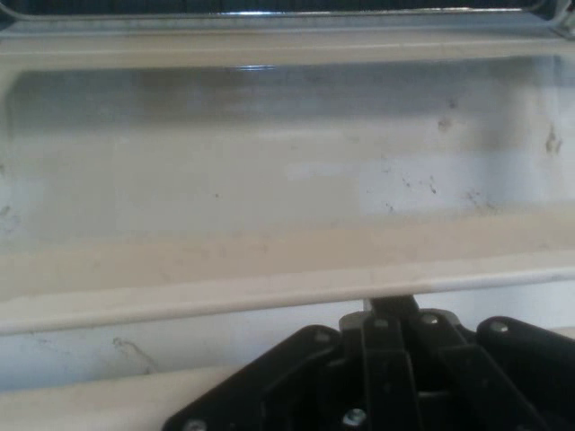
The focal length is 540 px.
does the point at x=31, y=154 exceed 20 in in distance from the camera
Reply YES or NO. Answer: NO
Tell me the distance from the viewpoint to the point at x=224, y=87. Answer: 37.9 cm
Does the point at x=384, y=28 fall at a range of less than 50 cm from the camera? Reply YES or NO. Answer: YES
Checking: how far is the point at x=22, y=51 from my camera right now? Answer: 34.3 cm
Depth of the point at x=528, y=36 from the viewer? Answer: 37.9 cm
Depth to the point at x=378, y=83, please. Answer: 39.5 cm
